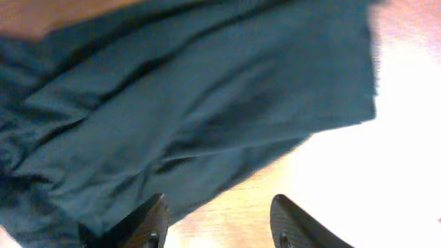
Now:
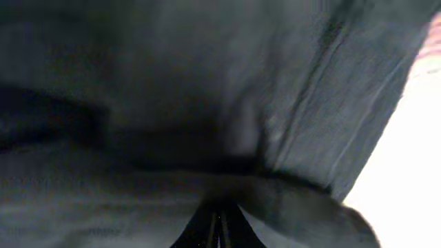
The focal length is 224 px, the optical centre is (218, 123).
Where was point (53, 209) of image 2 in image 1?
[161, 133]
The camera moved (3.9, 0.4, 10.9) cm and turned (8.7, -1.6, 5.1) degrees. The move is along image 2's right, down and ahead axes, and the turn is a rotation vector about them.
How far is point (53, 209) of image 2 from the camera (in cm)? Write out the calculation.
Match in image 1: (161, 133)
Lens distortion: small
Corrected for the turn = (161, 133) rotated by (-8.7, 1.6, -5.1) degrees = (169, 172)
Shift in x = 169 − 53 = 116 px
Pixels from centre = 169 − 218 = -49 px
Depth = (focal length × move right − pixels from centre × move ahead) ÷ shift = (224 × 3.9 − (-49) × 10.9) ÷ 116 = (873.6 − (-534.1)) ÷ 116 = 1407.7 ÷ 116 = 12.1 cm
